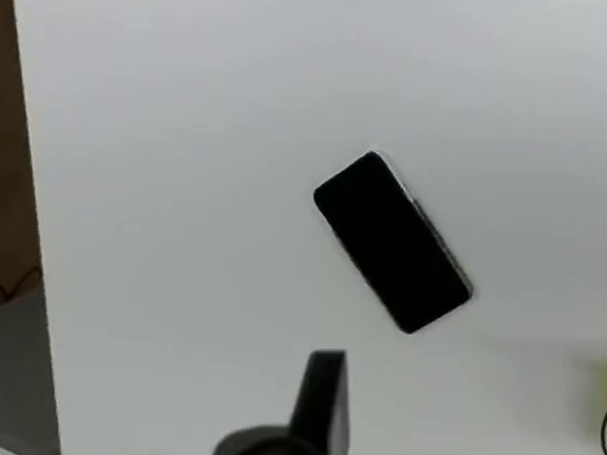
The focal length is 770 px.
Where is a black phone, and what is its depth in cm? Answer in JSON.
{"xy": [398, 253], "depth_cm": 64.7}
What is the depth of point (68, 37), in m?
0.65
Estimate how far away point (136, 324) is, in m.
0.73
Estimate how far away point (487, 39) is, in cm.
58.8
